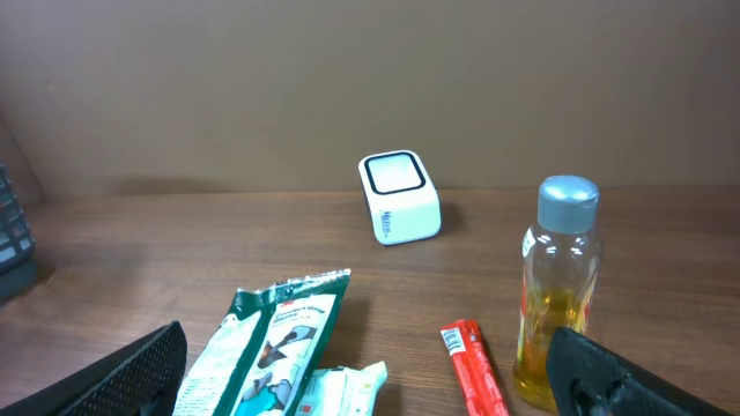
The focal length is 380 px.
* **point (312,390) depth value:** 27 centimetres
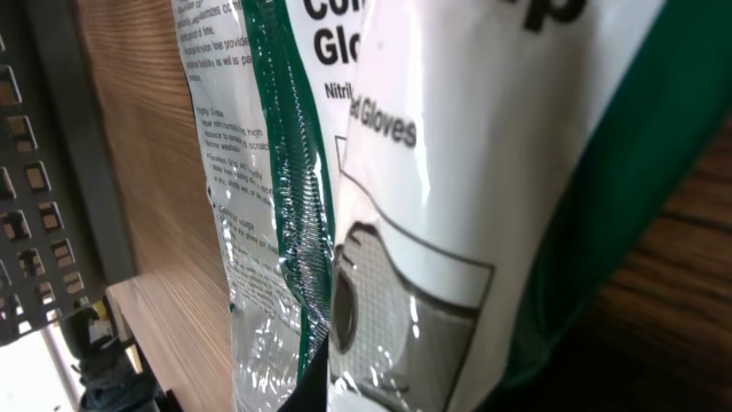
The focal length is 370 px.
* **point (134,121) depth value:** 23 centimetres
